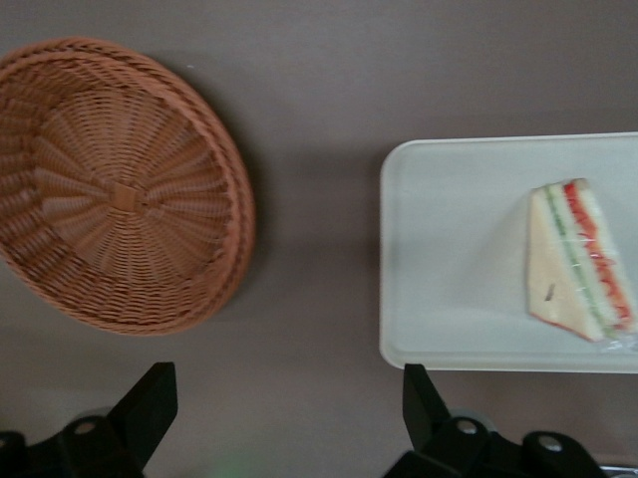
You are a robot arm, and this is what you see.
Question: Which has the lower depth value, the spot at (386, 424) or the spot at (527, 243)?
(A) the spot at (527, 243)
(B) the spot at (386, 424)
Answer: (A) the spot at (527, 243)

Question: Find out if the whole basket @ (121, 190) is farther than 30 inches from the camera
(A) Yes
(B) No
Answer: (B) No

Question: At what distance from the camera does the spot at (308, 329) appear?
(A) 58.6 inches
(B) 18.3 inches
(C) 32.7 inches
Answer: (B) 18.3 inches

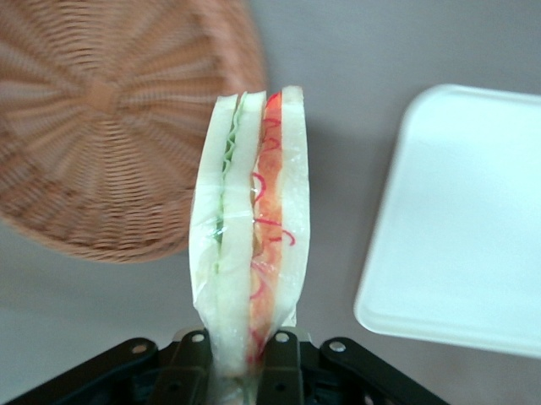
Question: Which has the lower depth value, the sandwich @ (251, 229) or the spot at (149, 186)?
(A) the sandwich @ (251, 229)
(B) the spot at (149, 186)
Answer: (A) the sandwich @ (251, 229)

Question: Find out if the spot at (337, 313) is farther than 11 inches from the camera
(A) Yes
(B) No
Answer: (A) Yes

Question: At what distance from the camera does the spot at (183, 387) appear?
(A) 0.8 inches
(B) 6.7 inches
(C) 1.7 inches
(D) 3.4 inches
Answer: (D) 3.4 inches

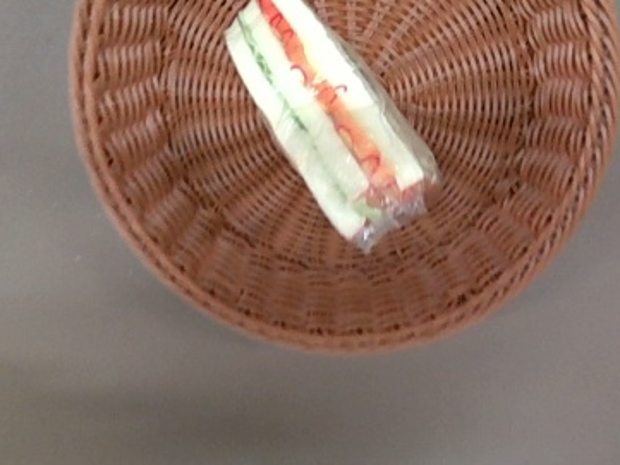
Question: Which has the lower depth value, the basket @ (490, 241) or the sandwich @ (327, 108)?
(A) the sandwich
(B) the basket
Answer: (A) the sandwich

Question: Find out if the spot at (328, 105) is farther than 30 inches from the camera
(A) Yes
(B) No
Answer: (B) No

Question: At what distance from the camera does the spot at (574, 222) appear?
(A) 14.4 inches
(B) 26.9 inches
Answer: (A) 14.4 inches

